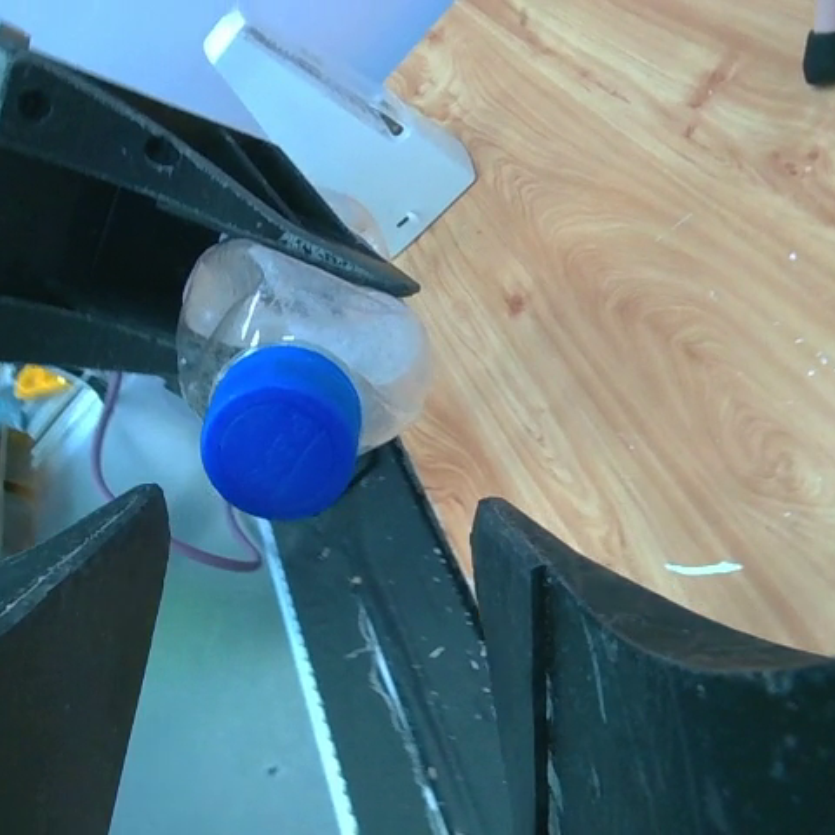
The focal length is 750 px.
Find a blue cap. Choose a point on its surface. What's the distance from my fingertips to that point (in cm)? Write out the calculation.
Where the fingertips would meet: pixel (317, 504), depth: about 14.9 cm
Blue cap: pixel (280, 430), depth: about 13.6 cm
Forward = object depth - fingertip depth = 13.6 - 14.9 = -1.3 cm
Right of the fingertips: about -0.6 cm
Down from the fingertips: about -1.5 cm
Distance = sqrt(forward^2 + right^2 + down^2) = sqrt((-1.3)^2 + (-0.6)^2 + (-1.5)^2) = 2.1 cm
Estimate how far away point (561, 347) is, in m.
0.444
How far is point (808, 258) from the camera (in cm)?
35.9
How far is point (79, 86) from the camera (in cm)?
17.8
